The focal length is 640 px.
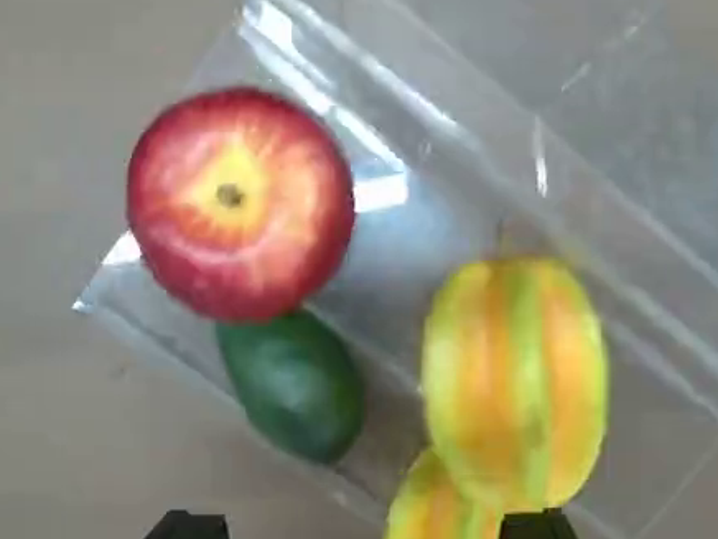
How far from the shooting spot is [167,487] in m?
0.37

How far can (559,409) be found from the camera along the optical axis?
0.732ft

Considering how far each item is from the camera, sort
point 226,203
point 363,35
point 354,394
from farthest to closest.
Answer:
point 363,35
point 354,394
point 226,203

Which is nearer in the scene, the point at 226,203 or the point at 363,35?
the point at 226,203

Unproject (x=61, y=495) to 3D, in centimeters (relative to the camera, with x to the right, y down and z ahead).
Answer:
(-17.3, 13.2, 37.3)

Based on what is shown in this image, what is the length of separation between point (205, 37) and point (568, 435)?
27.9 centimetres

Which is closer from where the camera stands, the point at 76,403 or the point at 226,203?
the point at 226,203

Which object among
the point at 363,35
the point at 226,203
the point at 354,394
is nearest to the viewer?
the point at 226,203

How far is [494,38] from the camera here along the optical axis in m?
0.36

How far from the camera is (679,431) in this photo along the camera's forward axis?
1.216 feet

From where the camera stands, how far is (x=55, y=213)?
365mm

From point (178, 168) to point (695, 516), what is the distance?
1.204 ft

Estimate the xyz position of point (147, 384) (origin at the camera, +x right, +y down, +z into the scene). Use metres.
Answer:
(-0.121, 0.067, 0.370)

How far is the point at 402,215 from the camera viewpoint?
0.36 metres

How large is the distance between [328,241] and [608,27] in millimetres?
244

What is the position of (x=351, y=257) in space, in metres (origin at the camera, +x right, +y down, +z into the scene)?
(-0.004, -0.006, 0.365)

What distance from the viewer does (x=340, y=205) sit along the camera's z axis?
0.707 feet

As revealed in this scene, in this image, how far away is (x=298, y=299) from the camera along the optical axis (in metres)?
0.22

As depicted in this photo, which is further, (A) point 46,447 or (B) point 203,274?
(A) point 46,447

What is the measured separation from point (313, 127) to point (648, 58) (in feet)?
0.80

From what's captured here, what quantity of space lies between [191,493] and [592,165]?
0.30 metres

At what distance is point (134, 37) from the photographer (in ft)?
1.18

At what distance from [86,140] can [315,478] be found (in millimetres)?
228
